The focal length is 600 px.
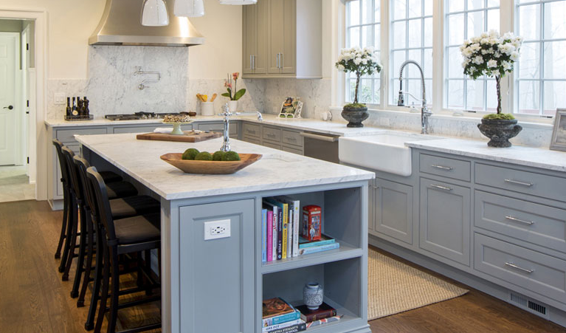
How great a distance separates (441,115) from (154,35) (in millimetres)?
3233

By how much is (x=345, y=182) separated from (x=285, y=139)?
125 inches

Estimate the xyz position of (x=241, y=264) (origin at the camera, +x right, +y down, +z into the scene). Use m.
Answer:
(-0.18, 0.42, 2.61)

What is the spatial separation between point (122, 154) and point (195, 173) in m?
1.00

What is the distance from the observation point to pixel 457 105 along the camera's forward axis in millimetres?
4786

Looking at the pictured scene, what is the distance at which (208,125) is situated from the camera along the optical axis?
674 cm

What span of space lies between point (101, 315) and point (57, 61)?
13.8 feet

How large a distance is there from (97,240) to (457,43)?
3170mm

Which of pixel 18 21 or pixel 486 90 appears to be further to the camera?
pixel 18 21

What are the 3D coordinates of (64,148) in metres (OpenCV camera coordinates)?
(-1.43, -0.12, 3.89)

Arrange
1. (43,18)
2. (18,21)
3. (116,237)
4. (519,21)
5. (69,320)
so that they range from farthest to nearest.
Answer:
(18,21) > (43,18) > (519,21) > (69,320) > (116,237)

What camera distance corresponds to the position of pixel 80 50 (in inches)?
258

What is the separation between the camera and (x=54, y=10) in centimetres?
636

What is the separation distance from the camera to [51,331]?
10.4ft

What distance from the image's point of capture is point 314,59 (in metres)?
6.31

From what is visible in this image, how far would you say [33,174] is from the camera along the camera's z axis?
24.8 feet

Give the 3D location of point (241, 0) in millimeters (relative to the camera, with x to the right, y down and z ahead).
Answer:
(-219, -881, 3123)

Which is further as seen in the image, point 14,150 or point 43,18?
point 14,150

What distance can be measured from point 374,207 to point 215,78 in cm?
345

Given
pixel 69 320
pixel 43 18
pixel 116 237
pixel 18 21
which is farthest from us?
pixel 18 21

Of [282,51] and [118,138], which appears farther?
[282,51]

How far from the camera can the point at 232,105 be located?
7.44 metres

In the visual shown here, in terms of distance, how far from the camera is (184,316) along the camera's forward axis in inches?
98.3
